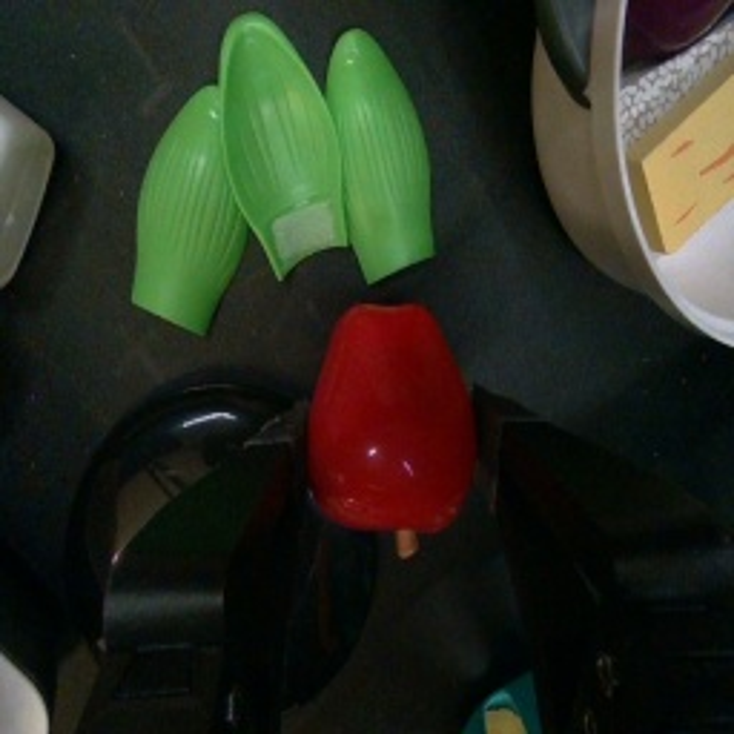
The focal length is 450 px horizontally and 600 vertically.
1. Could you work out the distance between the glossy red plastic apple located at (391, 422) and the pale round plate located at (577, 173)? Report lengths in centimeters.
They're about 7.1 centimetres apart.
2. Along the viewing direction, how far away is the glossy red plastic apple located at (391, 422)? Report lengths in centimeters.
Maybe 11.2 centimetres.
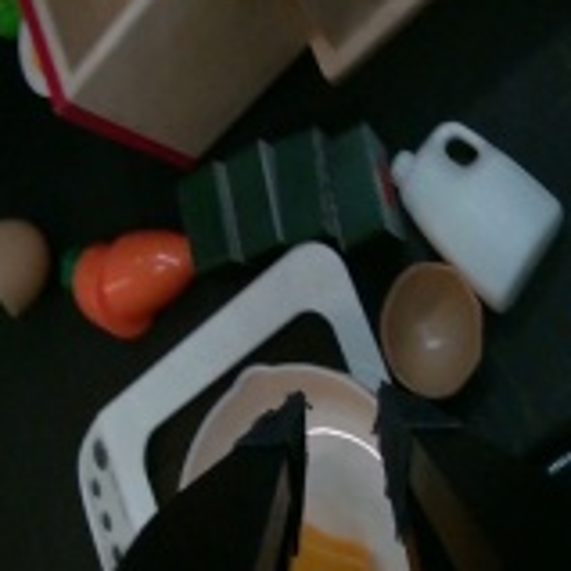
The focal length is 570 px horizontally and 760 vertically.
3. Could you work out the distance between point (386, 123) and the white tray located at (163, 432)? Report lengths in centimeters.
They're about 16.5 centimetres apart.
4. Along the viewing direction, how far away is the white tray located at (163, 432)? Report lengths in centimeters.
Maybe 30.0 centimetres.
